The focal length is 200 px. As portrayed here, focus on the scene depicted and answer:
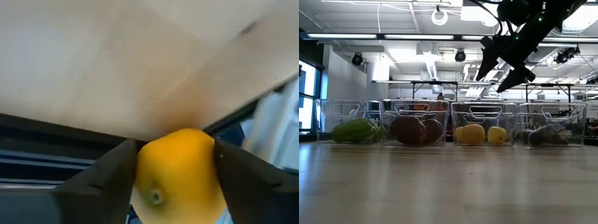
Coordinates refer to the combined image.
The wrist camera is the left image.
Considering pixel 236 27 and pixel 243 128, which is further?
pixel 243 128

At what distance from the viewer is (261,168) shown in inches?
2.70

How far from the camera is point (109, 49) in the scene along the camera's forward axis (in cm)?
8.3

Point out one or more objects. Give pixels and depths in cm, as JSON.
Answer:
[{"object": "lemon", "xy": [176, 171], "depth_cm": 9.0}]

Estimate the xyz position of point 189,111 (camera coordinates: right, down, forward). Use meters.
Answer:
(0.026, -0.001, 0.129)

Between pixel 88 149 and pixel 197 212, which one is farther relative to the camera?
pixel 88 149

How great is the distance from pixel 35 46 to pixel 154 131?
0.09 m

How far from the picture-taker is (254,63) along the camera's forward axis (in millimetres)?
96

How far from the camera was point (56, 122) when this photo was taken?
0.13 meters

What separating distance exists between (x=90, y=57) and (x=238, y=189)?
0.261ft

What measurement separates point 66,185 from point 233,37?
0.272 feet

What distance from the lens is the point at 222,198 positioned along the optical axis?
9.7cm

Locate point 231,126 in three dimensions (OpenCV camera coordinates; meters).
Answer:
(0.059, 0.010, 0.144)

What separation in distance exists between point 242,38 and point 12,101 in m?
0.12

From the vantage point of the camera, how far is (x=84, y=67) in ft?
0.29

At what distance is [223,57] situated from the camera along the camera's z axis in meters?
0.09

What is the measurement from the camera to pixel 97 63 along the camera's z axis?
0.291 ft

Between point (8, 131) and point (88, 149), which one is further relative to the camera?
point (88, 149)
